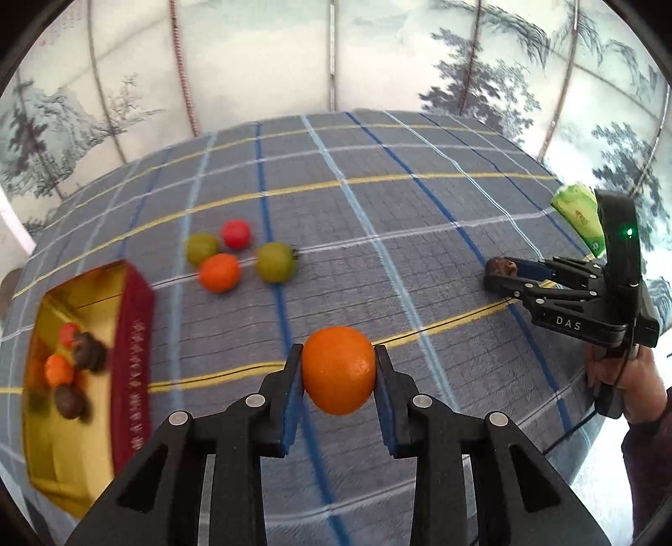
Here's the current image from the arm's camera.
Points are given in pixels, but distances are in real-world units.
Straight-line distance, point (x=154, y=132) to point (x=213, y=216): 842 millimetres.
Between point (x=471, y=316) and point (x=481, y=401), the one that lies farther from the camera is point (x=471, y=316).
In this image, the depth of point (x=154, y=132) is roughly 676 millimetres.
